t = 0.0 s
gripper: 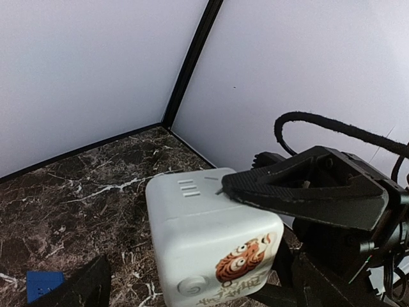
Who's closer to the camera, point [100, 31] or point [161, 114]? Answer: Point [100, 31]
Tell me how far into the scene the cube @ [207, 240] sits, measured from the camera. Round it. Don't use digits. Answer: Eight centimetres
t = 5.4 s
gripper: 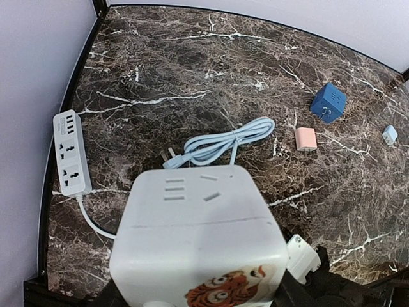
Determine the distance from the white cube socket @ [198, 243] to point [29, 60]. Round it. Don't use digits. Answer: Forty-three centimetres
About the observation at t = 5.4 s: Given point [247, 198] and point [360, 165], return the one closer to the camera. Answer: Point [247, 198]
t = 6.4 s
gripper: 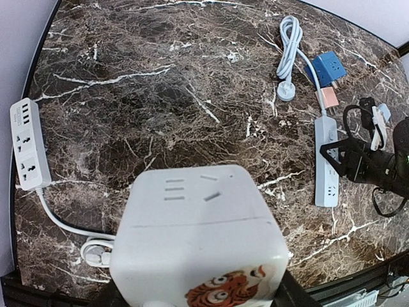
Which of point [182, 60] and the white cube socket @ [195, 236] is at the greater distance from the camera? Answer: Point [182, 60]
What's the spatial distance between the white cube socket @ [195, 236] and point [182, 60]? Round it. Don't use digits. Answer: Thirty-seven centimetres
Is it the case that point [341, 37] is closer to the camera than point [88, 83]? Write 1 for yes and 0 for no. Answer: 0
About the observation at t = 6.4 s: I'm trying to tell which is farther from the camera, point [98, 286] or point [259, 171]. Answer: Point [259, 171]
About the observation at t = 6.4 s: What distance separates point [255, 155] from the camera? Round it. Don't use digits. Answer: Thirty-seven centimetres
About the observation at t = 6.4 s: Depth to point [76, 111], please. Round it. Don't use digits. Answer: Thirty-four centimetres
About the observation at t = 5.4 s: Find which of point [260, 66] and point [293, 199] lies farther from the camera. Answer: Point [260, 66]
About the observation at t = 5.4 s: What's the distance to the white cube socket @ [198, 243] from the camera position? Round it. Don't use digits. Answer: Six centimetres
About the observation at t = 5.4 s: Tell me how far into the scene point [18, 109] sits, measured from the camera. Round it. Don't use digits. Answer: Twenty-eight centimetres
